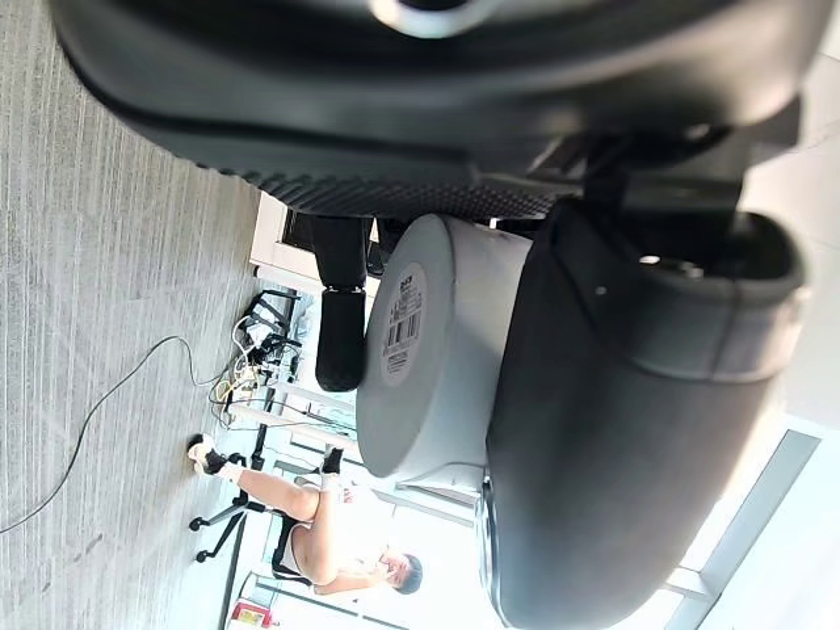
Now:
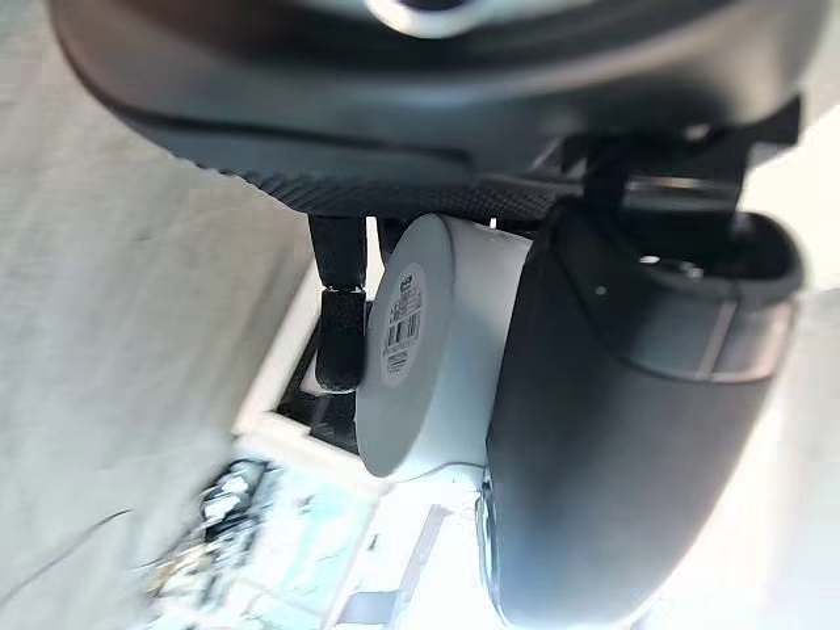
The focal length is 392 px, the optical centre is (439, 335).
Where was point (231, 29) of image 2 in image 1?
on the gripper
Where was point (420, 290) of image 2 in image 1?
moved
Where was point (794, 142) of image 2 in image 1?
on the gripper
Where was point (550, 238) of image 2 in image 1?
on the gripper
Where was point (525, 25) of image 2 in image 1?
on the gripper
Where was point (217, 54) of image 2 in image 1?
on the gripper
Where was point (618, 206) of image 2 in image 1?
on the gripper
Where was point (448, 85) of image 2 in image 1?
moved
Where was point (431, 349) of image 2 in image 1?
moved
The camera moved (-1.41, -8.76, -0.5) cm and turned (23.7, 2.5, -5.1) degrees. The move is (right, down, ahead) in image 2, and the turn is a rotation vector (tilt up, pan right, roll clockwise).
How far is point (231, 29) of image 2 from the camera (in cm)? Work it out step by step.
In image 1: it moves with the camera, so can't triangulate
Estimated depth ≈ 3.8 cm
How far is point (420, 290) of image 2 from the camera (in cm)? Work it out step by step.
In image 1: it moved, so can't triangulate
Estimated depth ≈ 9.2 cm
